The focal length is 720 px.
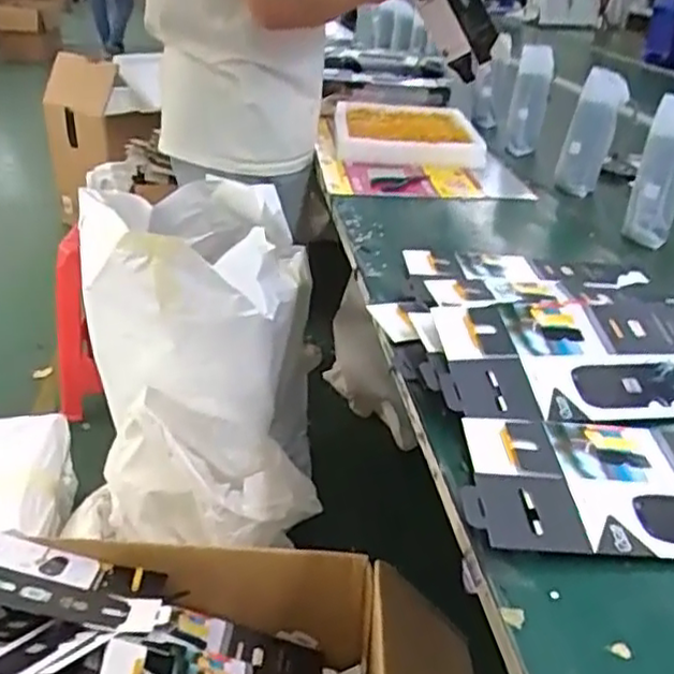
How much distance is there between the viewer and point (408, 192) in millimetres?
1284

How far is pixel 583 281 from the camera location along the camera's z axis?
92.9 centimetres

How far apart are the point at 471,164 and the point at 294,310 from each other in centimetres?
47.3

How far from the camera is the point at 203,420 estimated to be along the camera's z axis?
4.037 feet

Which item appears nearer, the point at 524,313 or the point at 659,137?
the point at 524,313

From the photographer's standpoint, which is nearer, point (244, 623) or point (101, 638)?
point (101, 638)

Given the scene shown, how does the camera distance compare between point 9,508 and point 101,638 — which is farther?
point 9,508

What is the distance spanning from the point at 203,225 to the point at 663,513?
1.045 meters

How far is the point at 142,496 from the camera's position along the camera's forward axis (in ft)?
3.879

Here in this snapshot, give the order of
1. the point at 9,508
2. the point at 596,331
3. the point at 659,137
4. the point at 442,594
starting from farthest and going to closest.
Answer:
the point at 442,594 → the point at 9,508 → the point at 659,137 → the point at 596,331

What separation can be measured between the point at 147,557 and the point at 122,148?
83.24 inches

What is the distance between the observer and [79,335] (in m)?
2.015

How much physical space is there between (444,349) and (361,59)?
4.574 ft

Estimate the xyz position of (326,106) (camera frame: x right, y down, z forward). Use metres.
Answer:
(-0.026, -0.579, 1.800)

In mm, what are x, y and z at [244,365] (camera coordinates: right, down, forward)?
(-161, 49, 1245)

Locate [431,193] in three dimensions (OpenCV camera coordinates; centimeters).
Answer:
(17.3, -26.1, 130.5)

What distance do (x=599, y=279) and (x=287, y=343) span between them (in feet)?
1.806

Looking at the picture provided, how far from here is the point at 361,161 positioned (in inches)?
54.66

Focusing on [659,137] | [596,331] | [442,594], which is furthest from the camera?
[442,594]

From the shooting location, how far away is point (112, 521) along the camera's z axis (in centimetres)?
128.6

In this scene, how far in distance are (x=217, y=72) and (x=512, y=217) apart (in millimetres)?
628

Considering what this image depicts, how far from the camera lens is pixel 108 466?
1276 millimetres

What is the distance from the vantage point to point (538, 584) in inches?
19.14
